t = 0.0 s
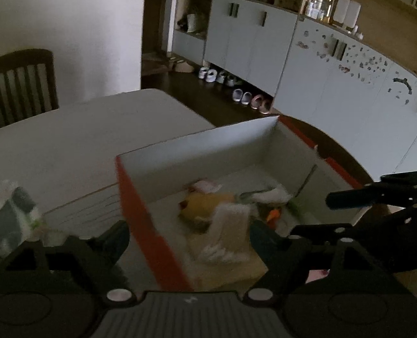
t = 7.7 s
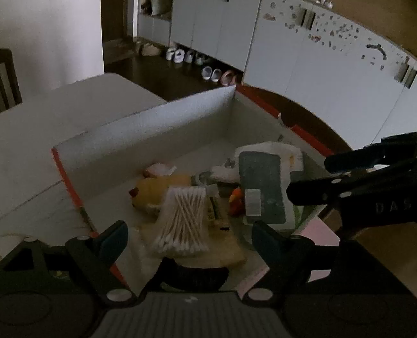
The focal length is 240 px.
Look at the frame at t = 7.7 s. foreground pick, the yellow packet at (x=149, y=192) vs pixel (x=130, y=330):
Pixel (x=130, y=330).
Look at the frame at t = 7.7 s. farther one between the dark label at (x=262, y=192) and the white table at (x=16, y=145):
The white table.
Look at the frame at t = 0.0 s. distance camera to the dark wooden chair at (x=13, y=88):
76.8 cm.
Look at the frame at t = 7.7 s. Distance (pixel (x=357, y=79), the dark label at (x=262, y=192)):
154.3 cm.
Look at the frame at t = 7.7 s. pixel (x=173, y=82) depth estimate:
195.8 cm.
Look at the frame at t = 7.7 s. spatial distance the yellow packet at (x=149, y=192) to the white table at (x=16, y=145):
29.3 cm.
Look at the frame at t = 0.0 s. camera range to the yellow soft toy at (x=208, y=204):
31.2 cm.
